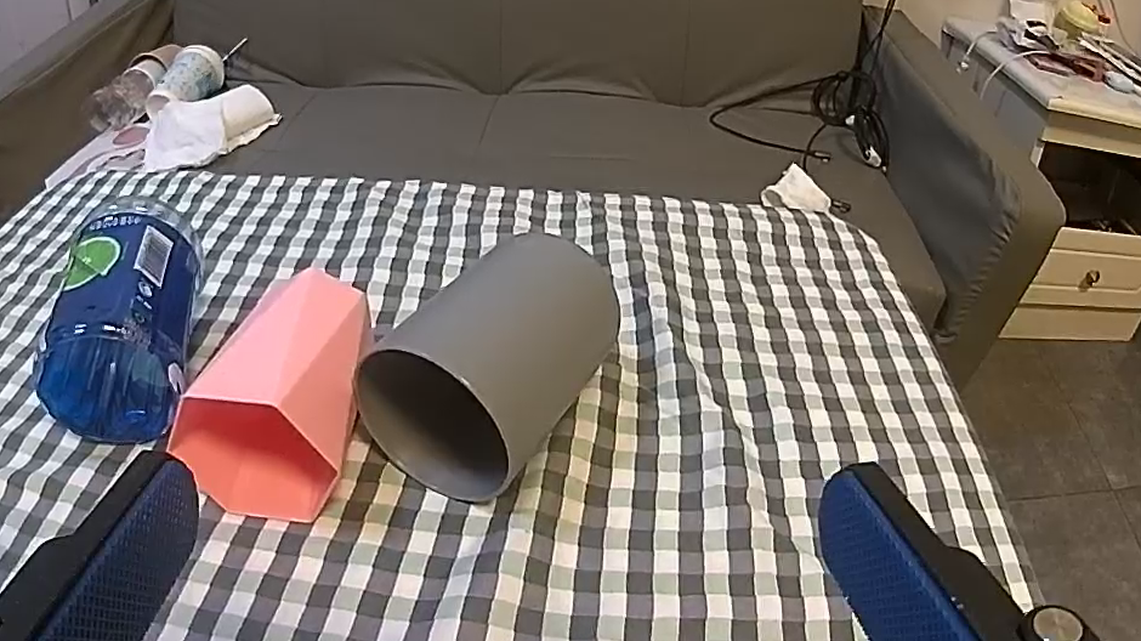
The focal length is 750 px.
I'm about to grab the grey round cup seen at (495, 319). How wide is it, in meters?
0.065 m.
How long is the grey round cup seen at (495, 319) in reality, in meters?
0.115 m.
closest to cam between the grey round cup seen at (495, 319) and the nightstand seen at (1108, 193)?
The grey round cup.
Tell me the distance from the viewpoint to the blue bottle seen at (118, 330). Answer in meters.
0.262 m.
